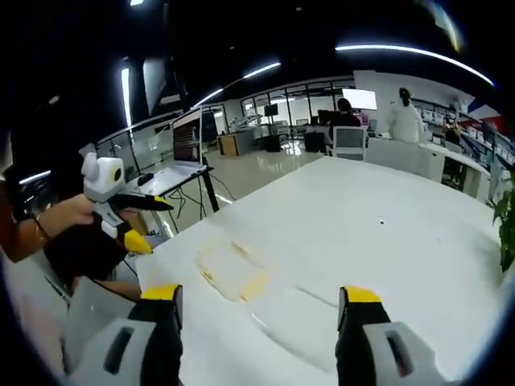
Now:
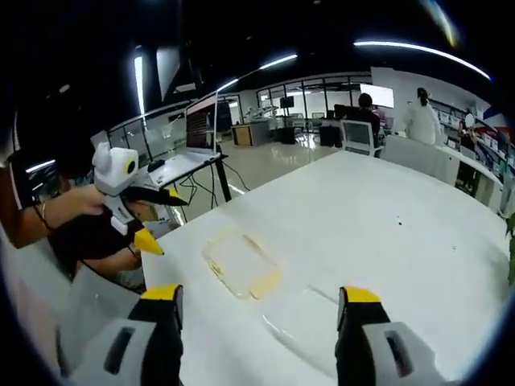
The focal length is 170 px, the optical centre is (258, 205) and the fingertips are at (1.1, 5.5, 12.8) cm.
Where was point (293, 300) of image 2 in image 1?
[281, 300]
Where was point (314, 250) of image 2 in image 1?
[300, 254]
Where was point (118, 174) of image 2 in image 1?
[106, 181]
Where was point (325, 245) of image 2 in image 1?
[311, 249]
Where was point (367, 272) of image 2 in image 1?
[354, 271]
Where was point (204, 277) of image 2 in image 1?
[197, 283]
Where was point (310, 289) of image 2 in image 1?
[297, 289]
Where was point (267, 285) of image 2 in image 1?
[256, 288]
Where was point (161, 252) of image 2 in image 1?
[150, 251]
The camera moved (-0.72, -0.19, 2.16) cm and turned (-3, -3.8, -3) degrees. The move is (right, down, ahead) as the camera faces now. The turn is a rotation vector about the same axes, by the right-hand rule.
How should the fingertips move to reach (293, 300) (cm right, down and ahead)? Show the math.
Same point in image 1: (281, 300)
Lens distortion: too large to triangulate
Estimated depth ≈ 25.2 cm
Right of the camera ≈ 5.8 cm
Down from the camera ≈ 16.1 cm
From the fingertips = (right, down, depth) − fingertips = (5.8, 16.1, 25.2) − (1.1, 5.5, 12.8) = (4.7, 10.6, 12.4) cm
Between the fingers? no
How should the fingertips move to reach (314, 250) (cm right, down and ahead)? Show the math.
Same point in image 1: (300, 254)
Lens distortion: small
Without the rotation = (300, 254) rotated by (3, 3.8, 3) degrees = (309, 248)
Parallax in x = 309 − 314 = -5 px, too small to triangulate
Estimated depth ≈ 34.1 cm
Right of the camera ≈ 11.8 cm
Down from the camera ≈ 9.6 cm
From the fingertips = (right, down, depth) − fingertips = (11.8, 9.6, 34.1) − (1.1, 5.5, 12.8) = (10.7, 4.1, 21.3) cm
Between the fingers? no
